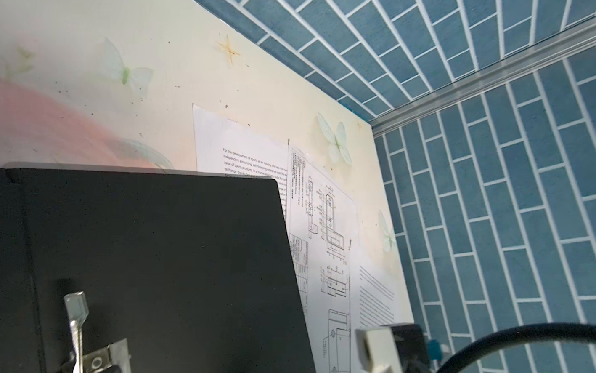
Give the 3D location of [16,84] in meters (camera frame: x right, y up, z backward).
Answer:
(-0.168, 0.058, -0.153)

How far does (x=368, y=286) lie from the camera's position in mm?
485

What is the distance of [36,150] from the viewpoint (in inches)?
5.97

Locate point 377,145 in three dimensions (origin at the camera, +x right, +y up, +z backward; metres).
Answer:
(0.201, 0.094, -0.784)

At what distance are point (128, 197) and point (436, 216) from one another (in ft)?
2.19

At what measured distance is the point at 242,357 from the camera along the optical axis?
23.4cm

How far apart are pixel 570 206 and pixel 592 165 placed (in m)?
0.07

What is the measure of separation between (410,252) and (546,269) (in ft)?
0.77

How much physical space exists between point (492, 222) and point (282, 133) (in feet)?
1.67

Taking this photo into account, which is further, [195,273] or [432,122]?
[432,122]

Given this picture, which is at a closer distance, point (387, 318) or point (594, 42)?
point (387, 318)

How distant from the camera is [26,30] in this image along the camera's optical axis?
16.6cm

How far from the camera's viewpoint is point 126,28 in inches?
8.94

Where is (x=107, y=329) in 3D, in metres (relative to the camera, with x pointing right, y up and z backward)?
(-0.117, -0.081, -0.153)

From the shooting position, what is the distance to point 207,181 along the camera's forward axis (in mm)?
252

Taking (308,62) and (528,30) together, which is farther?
(528,30)

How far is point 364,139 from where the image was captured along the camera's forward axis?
2.168 feet

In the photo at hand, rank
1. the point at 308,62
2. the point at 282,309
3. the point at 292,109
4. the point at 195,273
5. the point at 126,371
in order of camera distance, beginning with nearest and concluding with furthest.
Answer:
the point at 126,371 < the point at 195,273 < the point at 282,309 < the point at 292,109 < the point at 308,62

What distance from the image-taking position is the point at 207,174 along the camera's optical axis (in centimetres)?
26.1

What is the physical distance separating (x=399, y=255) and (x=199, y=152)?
605 mm

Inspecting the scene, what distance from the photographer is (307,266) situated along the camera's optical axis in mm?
353

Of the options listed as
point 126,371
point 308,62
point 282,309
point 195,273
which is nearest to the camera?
point 126,371

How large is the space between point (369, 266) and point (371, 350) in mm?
316
